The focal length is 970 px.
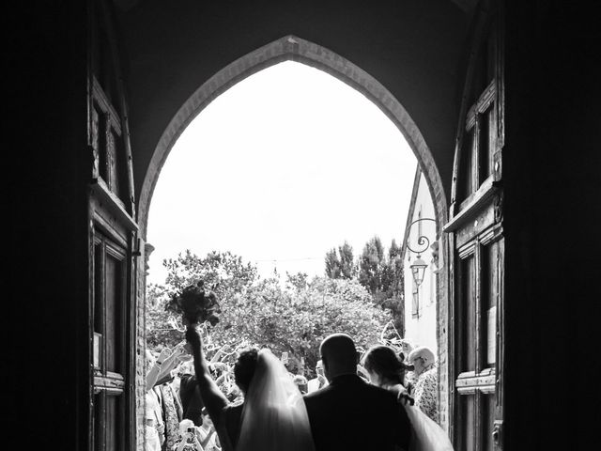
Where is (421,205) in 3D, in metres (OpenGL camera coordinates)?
(3.20, 0.53, -25.59)

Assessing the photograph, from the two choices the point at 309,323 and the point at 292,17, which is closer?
the point at 292,17

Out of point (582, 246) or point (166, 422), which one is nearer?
point (582, 246)

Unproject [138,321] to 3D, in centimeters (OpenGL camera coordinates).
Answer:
(-121, -72, -724)

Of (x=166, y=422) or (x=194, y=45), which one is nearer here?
(x=194, y=45)

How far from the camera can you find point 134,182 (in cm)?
722

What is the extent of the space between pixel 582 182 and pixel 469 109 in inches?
81.3

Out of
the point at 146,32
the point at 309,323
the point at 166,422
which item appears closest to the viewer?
the point at 146,32

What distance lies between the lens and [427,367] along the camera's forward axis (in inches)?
321

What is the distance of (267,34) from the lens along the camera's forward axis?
7.49m

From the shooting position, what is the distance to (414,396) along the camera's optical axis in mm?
7809

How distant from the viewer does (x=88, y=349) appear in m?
4.52

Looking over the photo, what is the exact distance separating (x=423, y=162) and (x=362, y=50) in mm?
988

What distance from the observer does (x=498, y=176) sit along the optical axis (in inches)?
190

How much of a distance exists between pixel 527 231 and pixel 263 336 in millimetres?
35999

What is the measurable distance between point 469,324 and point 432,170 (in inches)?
56.6

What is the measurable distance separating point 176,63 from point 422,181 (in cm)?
1899

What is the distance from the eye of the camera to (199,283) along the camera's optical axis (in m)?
4.88

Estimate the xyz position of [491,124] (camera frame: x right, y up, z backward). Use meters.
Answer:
(1.16, 0.61, -5.87)

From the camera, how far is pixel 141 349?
736 cm

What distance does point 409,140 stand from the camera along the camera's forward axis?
7.63m

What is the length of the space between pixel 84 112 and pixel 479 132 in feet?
8.66

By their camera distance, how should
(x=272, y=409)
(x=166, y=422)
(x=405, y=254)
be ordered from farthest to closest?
1. (x=405, y=254)
2. (x=166, y=422)
3. (x=272, y=409)
